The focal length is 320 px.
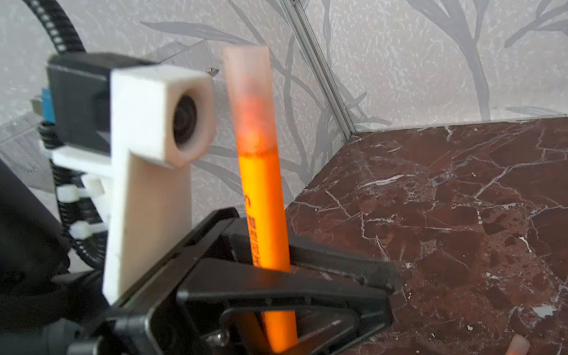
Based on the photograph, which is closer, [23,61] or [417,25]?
[23,61]

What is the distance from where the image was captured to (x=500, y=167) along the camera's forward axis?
0.489 m

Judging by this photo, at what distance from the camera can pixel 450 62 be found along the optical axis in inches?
24.79

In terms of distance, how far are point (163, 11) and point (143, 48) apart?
8.2cm

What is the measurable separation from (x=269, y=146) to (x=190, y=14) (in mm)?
683

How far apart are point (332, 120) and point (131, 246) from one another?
2.767 ft

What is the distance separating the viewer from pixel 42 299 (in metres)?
0.163

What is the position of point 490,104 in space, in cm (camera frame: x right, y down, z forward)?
(43.3, -14.3, 61.8)

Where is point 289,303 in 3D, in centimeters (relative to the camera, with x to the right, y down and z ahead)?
(0.3, 4.5, 12.2)

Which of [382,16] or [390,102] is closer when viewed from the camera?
[382,16]

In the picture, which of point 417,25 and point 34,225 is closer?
point 34,225

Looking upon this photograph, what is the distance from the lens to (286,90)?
2.759 ft

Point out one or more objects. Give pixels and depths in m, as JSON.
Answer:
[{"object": "pale pen cap", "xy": [246, 92], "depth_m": 0.114}, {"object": "orange pen", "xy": [264, 218], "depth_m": 0.127}]

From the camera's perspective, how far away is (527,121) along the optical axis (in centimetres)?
53.9

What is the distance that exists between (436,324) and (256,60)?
14.61 inches

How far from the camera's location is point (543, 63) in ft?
1.681

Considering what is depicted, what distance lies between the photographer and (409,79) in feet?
2.373

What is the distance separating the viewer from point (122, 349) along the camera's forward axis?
0.121m
